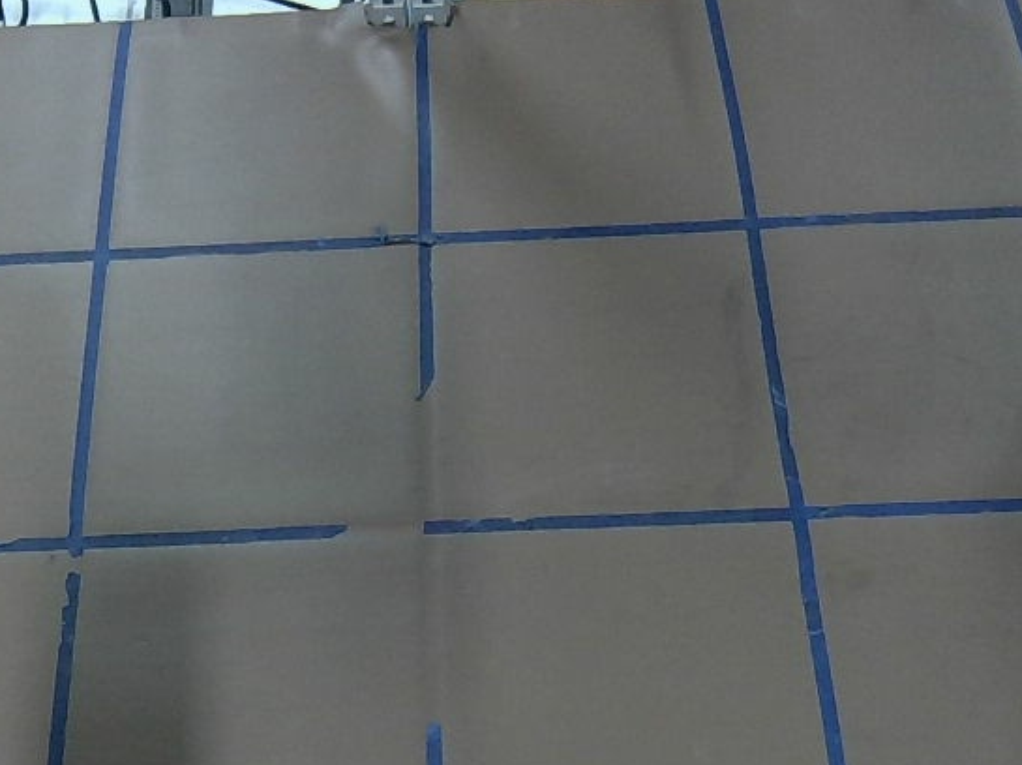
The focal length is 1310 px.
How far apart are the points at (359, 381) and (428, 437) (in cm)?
7.0
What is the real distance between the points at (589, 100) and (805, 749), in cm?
53.6
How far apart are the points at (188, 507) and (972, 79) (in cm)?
68.3
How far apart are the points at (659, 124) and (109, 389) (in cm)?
46.5
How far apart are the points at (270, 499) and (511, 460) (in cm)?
16.7
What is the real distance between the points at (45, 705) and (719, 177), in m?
0.622
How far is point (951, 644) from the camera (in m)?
0.830
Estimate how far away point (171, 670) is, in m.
0.853
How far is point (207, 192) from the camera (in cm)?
100.9
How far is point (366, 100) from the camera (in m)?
1.040
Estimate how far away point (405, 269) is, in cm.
97.4
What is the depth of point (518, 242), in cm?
97.8
